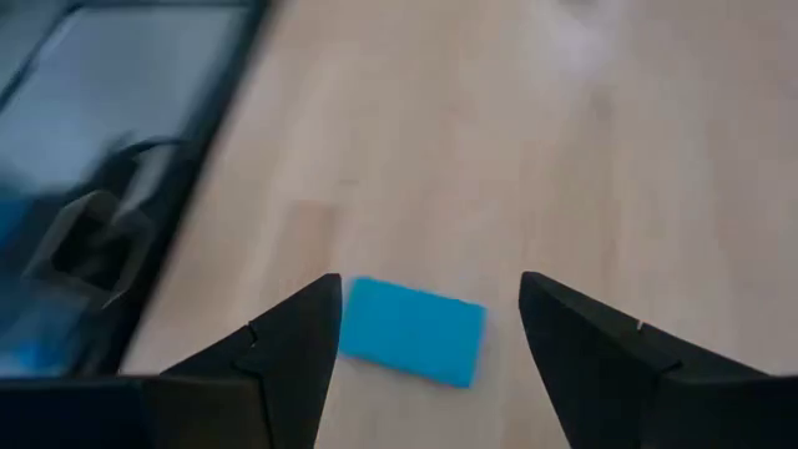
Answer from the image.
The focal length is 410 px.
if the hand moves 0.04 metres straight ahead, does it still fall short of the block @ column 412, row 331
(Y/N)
Y

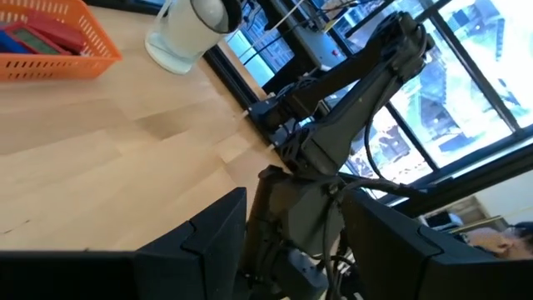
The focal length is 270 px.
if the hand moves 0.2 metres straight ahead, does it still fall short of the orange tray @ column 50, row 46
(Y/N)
Y

